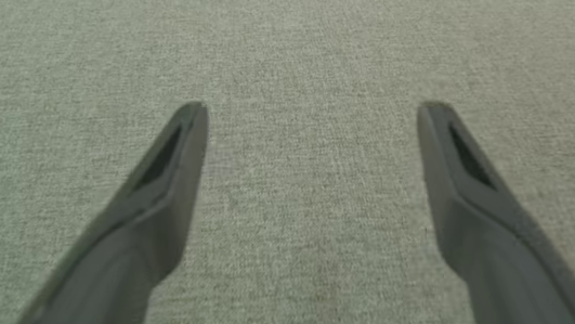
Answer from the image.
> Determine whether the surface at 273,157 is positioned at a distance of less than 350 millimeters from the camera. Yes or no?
yes
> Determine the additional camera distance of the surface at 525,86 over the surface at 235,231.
56 millimeters
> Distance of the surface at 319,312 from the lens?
168 millimeters
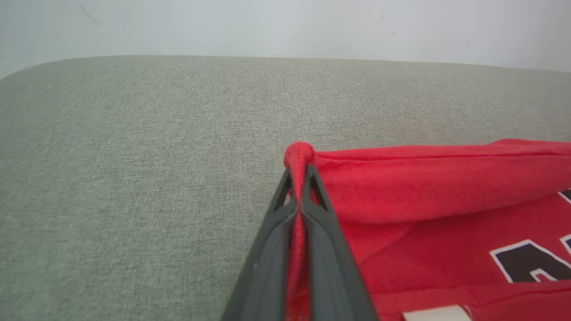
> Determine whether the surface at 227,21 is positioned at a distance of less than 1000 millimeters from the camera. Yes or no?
yes
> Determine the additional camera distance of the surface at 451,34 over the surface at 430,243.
350 millimeters
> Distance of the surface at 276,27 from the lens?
440 millimeters
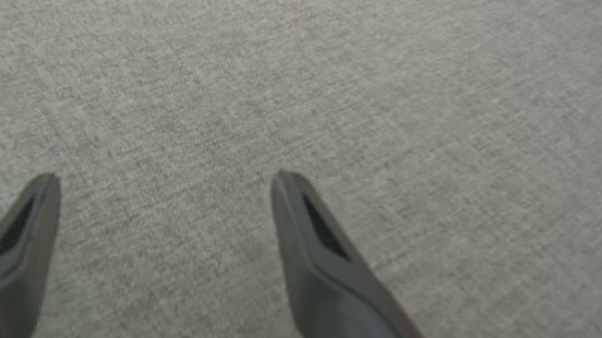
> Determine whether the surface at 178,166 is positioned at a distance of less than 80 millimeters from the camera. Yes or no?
no
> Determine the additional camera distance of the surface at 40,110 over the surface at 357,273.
40 millimeters
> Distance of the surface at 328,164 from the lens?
143 millimeters
